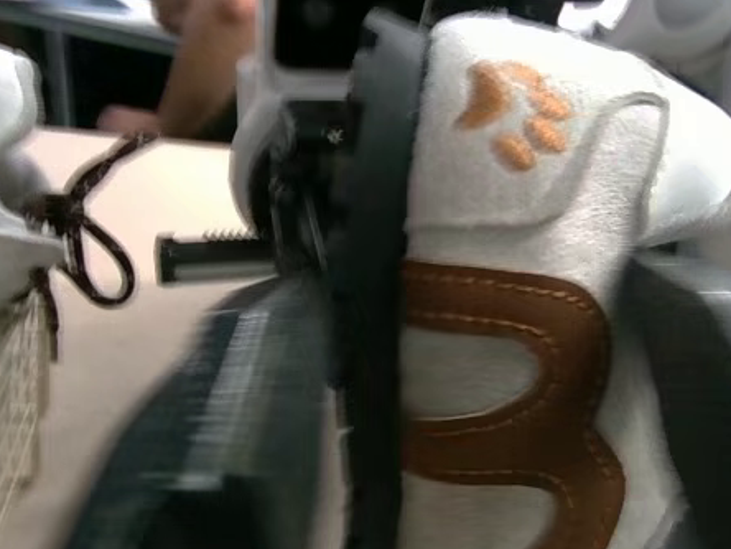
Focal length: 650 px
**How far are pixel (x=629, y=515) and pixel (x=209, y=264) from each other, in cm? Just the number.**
13.2

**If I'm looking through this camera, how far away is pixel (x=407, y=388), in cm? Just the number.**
9.2

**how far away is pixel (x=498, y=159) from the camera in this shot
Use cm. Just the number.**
8.7

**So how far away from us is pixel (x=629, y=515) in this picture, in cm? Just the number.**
10.0

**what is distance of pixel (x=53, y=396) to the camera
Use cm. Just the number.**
33.9

